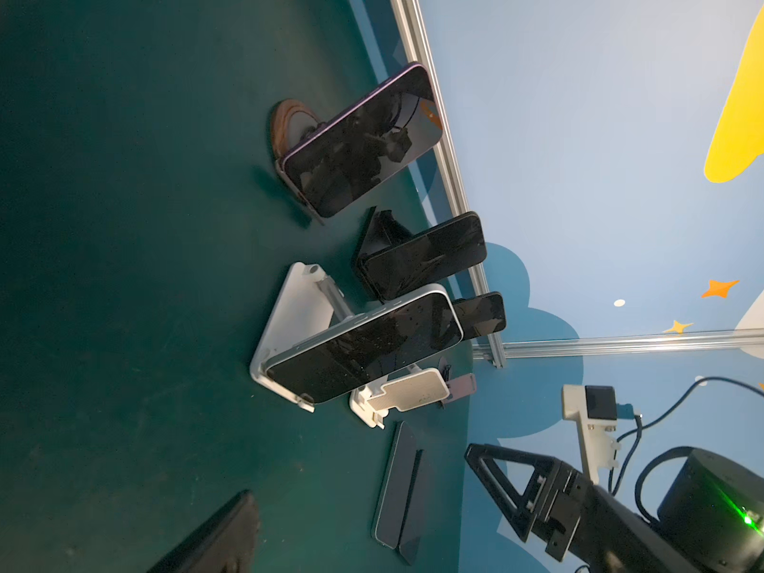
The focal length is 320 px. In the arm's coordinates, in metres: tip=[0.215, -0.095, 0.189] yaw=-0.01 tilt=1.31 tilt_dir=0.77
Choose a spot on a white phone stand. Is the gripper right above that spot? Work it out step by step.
White phone stand: at (310, 299)
Spot straight below the gripper: (86, 456)
Offset right in the image ≈ 0.130 m
Offset up in the image ≈ 0.108 m
Image right, in the arm's axes = (cos(yaw), sin(yaw)) = (cos(-0.01), sin(-0.01)) = (1.000, -0.010)
Image up, in the arm's axes = (-sin(yaw), cos(yaw)) = (0.010, 1.000)
Move = offset right * image right + offset up * image up = 0.130 * (1.000, -0.010) + 0.108 * (0.010, 1.000) = (0.131, 0.107) m
Goal = tip + move = (0.215, -0.095) + (0.131, 0.107) = (0.346, 0.012) m
Distance to move = sqrt(0.131^2 + 0.107^2) = 0.169 m
Lined up (within 0.02 m)? 0.169 >= 0.02, so no
